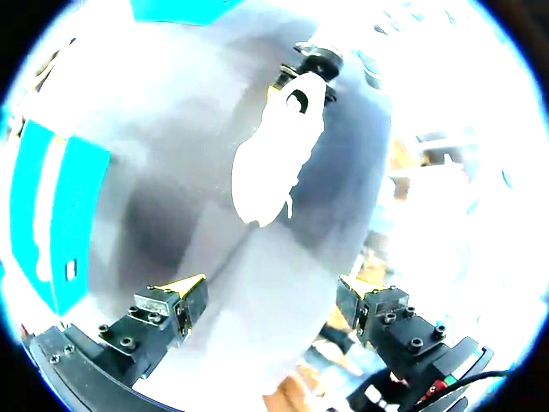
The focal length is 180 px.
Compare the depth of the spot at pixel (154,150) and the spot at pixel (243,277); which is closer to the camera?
The spot at pixel (154,150).
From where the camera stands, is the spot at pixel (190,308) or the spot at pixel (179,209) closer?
The spot at pixel (190,308).
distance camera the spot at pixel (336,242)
0.415m.
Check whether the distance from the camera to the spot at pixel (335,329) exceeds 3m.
No.
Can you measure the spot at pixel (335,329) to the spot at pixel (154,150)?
1.608m.
